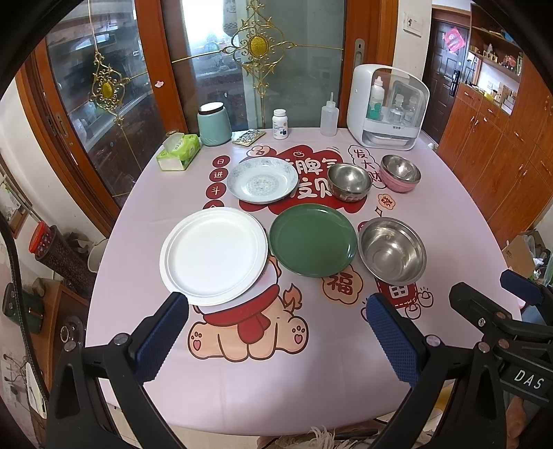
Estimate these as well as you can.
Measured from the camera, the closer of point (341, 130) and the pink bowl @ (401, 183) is the pink bowl @ (401, 183).
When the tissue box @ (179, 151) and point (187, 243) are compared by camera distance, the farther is the tissue box @ (179, 151).
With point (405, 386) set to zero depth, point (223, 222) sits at 223 mm.
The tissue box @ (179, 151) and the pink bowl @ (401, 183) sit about 640 mm from each other.
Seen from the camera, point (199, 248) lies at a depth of 430 mm.
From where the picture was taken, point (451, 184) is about 546 mm away.
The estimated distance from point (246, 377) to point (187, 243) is 300 mm.
